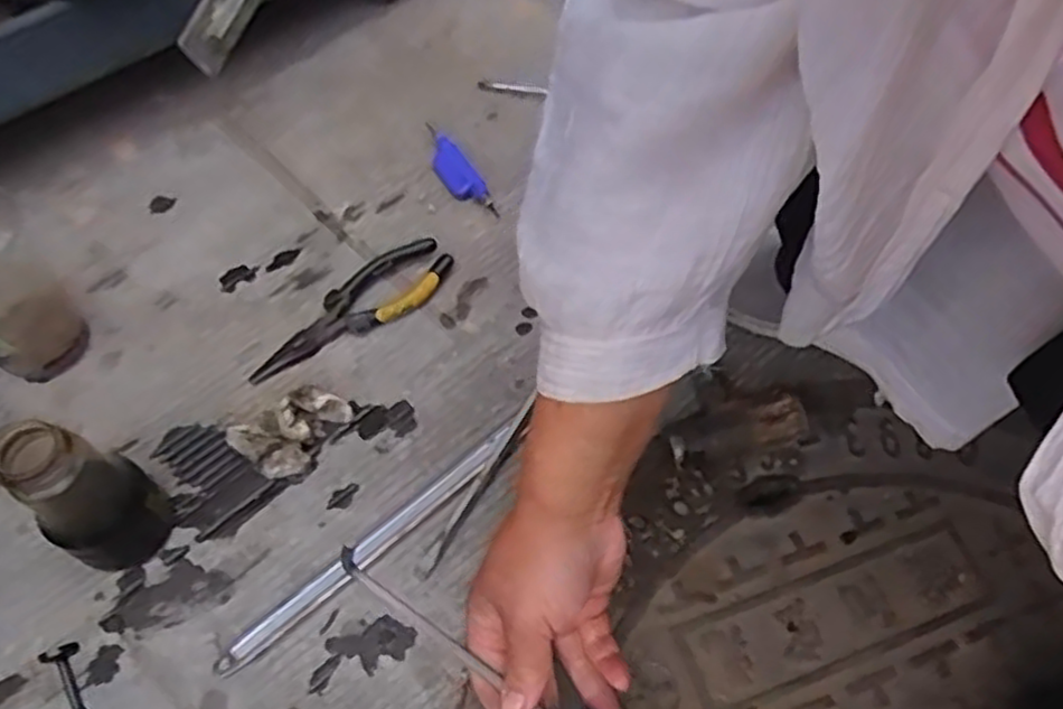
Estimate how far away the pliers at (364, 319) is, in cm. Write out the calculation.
Edge pixels: (249, 375), (453, 264)
Real span across the view ≈ 17.7 cm
Span in the image = sqrt((453 - 249)^2 + (375 - 264)^2) = 232 px
Focal length ≈ 800 px
Depth = focal length * real span / span in the image = 800 * 17.7 / 232 = 61.0 cm
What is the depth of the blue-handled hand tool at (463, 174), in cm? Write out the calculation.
Edge pixels: (428, 123), (496, 214)
Real span across the view ≈ 9.7 cm
Span in the image = sqrt((496 - 428)^2 + (214 - 123)^2) = 114 px
Depth = focal length * real span / span in the image = 800 * 9.7 / 114 = 68.1 cm
